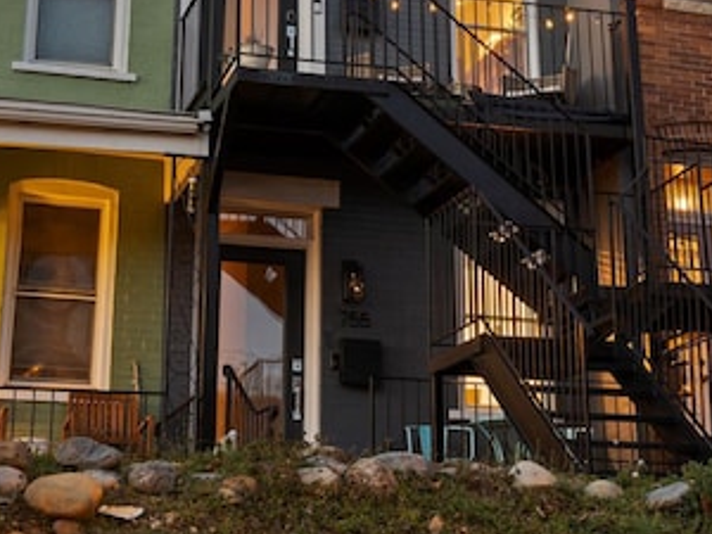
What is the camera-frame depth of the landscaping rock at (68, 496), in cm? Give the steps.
Opposite edges: (23, 494), (103, 497)
Real size across the line of sight ≈ 39.1 cm
Apparent size = √((103 - 23)² + (497 - 494)²) = 80 px
Focal length ≈ 1760 px
Depth = focal length × real size / apparent size = 1760 × 39.1 / 80 = 860.2 cm
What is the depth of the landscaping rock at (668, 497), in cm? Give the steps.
Opposite edges: (644, 502), (692, 487)
Real size across the line of sight ≈ 26.4 cm
Apparent size = √((692 - 644)² + (502 - 487)²) = 50 px
Depth = focal length × real size / apparent size = 1760 × 26.4 / 50 = 929.3 cm
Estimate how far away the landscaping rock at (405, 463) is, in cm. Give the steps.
Opposite edges: (373, 458), (430, 462)
Real size across the line of sight ≈ 31.1 cm
Apparent size = √((430 - 373)² + (462 - 458)²) = 57 px
Depth = focal length × real size / apparent size = 1760 × 31.1 / 57 = 960.3 cm
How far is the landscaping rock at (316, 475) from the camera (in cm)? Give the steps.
Opposite edges: (298, 478), (341, 475)
Real size across the line of sight ≈ 22.9 cm
Apparent size = √((341 - 298)² + (478 - 475)²) = 43 px
Depth = focal length × real size / apparent size = 1760 × 22.9 / 43 = 937.3 cm
